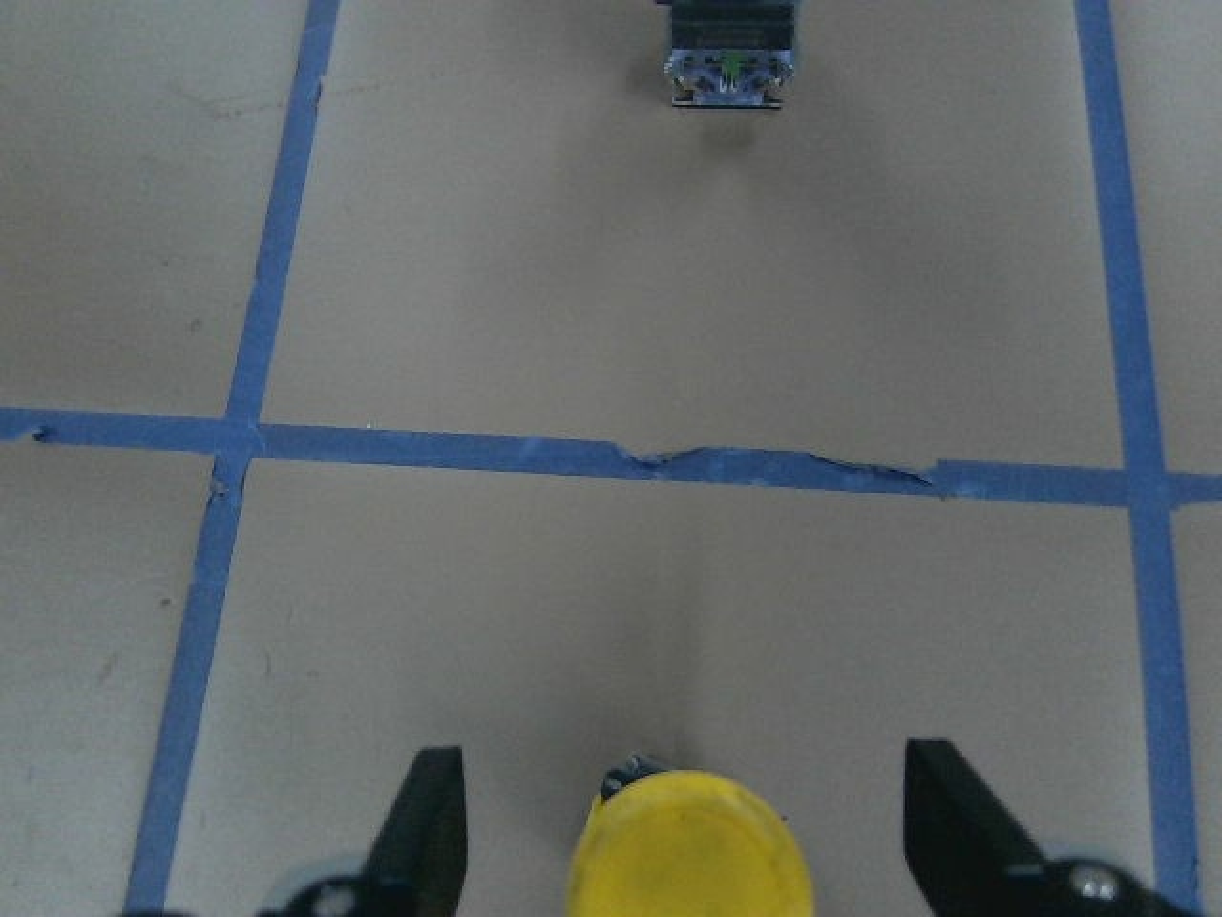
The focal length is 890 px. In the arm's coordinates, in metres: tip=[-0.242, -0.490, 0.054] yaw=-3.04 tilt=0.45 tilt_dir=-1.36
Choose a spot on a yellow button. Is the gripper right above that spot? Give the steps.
Yellow button: at (686, 874)
Where the gripper would land: (681, 780)
Error right in the picture ≈ 0.000 m
Error up in the picture ≈ -0.017 m
Picture right, in the arm's axes = (cos(yaw), sin(yaw)) = (cos(-3.04), sin(-3.04)) = (-0.995, -0.101)
Picture up, in the arm's axes = (-sin(yaw), cos(yaw)) = (0.101, -0.995)
Move = error right × picture right + error up × picture up = 0.000 × (-0.995, -0.101) + (-0.017) × (0.101, -0.995) = (-0.002, 0.017) m
Target = tip + move = (-0.242, -0.490) + (-0.002, 0.017) = (-0.244, -0.473) m
Length of the move = √((-0.002)² + 0.017²) = 0.017 m
Lined up (within 0.02 m)? 0.017 < 0.02, so yes
